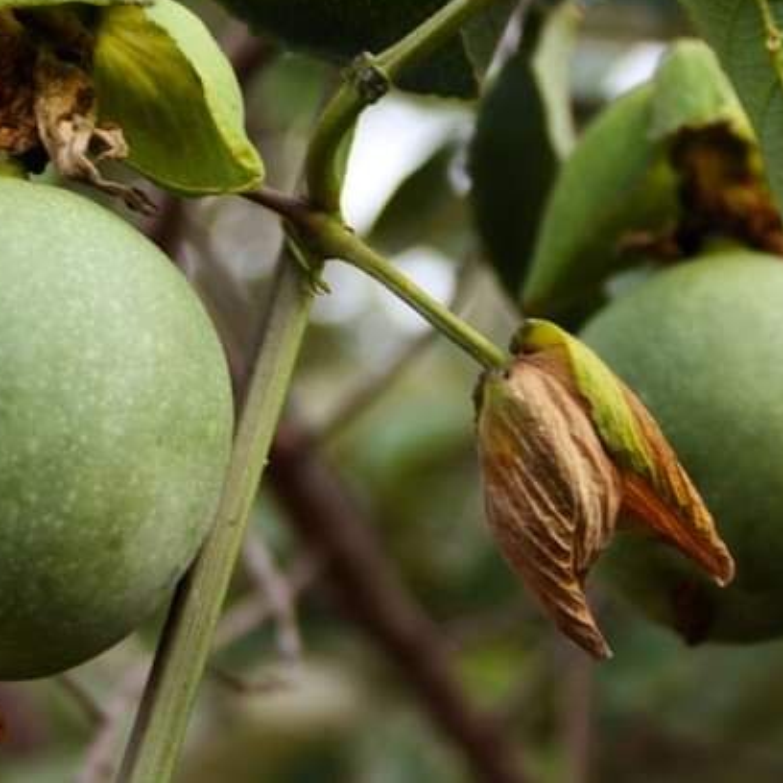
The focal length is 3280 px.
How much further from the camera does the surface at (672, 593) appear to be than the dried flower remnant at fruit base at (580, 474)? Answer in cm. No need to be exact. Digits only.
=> 6
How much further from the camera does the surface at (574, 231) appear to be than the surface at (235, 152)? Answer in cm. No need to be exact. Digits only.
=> 11
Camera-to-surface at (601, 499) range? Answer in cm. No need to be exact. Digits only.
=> 37
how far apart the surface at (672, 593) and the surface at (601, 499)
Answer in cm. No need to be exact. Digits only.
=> 6
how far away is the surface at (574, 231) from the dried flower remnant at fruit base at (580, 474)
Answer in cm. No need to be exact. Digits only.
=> 11
